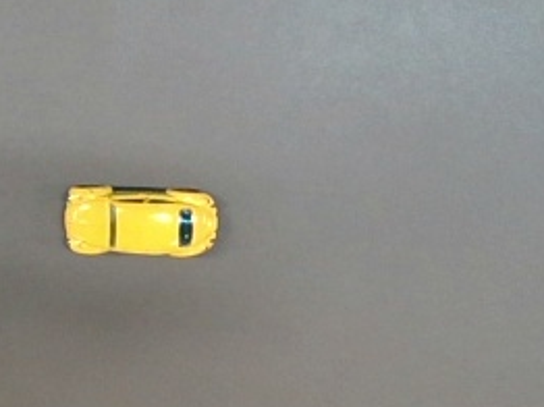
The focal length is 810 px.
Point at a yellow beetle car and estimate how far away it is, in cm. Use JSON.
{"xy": [109, 221], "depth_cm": 53.2}
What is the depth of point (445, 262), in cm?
56.9
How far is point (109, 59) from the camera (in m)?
0.559
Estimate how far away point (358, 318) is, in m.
0.580
